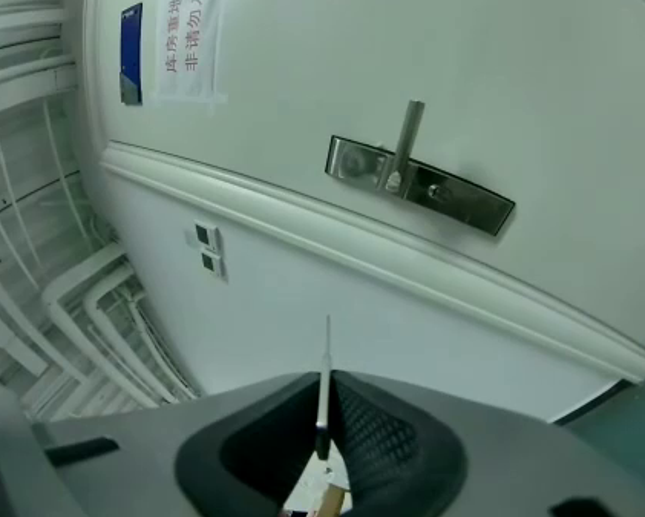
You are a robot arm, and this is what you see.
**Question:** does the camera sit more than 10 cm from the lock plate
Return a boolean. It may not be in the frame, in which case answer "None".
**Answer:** True

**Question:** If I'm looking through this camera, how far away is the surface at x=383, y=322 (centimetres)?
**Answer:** Depth: 56.8 cm.

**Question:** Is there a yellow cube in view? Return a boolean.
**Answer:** False

